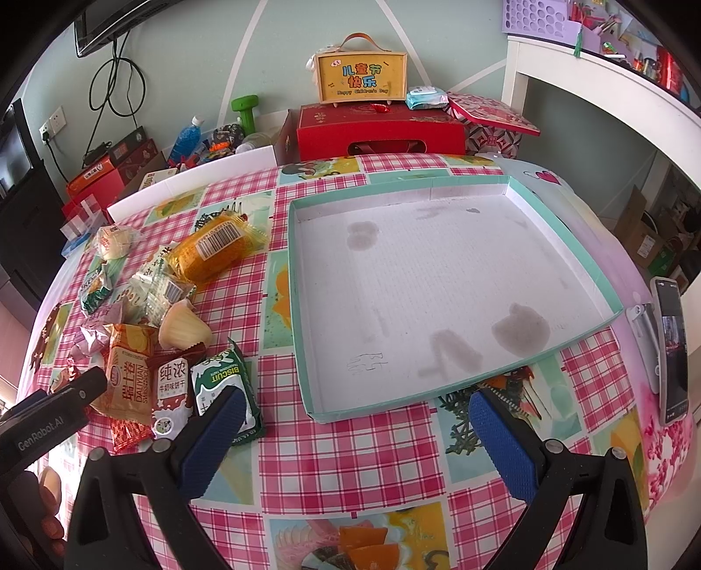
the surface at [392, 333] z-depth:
8.1 inches.
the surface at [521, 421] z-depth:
3.0 inches.
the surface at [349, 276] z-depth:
9.5 inches.
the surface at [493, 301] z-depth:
8.4 inches.
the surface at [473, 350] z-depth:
7.5 inches.
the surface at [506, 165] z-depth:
14.4 inches.
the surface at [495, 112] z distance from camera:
16.8 inches.
